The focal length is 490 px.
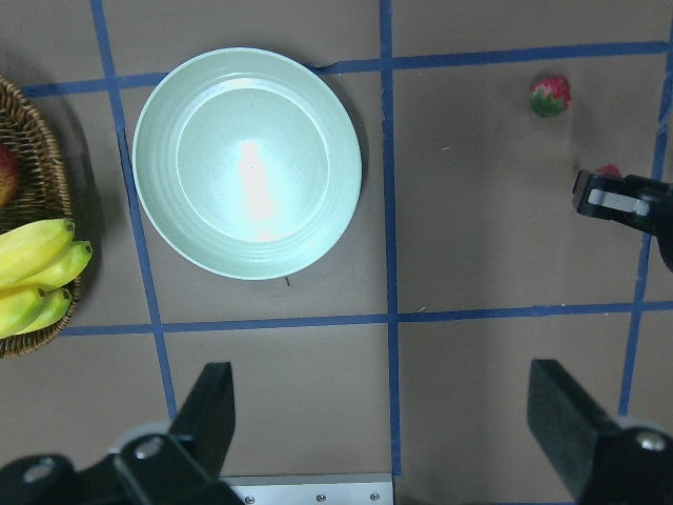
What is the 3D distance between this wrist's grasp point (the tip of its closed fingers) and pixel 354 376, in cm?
36.3

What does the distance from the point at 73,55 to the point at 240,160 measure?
165 millimetres

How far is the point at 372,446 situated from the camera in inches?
21.17

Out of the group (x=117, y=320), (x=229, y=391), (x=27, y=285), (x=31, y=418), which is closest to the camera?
(x=229, y=391)

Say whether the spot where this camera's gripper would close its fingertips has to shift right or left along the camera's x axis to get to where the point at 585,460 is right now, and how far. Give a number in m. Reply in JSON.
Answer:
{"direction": "right", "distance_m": 0.042}

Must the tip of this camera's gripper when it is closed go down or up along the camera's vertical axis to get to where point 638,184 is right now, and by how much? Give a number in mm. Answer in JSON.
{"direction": "up", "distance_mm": 83}

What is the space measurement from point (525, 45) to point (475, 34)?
0.043 metres

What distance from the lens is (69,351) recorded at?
20.06 inches

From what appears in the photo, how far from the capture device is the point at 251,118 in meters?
0.425

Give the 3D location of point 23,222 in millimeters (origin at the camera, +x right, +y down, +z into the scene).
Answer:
(-298, -26, 455)

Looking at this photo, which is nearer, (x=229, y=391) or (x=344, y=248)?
(x=229, y=391)

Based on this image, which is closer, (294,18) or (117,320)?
(294,18)

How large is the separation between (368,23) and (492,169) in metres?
0.165

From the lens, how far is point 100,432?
0.541 meters

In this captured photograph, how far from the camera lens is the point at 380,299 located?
48.3 centimetres

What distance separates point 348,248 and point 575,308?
0.756ft

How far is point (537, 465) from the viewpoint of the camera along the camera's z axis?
0.541 metres

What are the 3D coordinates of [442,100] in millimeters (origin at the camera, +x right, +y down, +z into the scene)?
(84, -130, 424)

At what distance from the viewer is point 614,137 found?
16.93 inches

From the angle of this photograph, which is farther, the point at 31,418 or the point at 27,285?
the point at 31,418

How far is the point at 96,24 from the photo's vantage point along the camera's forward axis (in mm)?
411

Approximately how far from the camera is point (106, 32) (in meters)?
0.413

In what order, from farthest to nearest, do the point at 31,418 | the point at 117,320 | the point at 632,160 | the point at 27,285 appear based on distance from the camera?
the point at 31,418, the point at 117,320, the point at 632,160, the point at 27,285

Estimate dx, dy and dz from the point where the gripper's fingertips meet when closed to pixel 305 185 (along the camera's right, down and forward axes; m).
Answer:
(-0.047, -0.097, 0.283)

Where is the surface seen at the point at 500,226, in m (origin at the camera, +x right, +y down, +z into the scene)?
(0.144, -0.023, 0.457)

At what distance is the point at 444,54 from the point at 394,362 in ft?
0.971

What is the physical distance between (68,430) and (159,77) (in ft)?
1.298
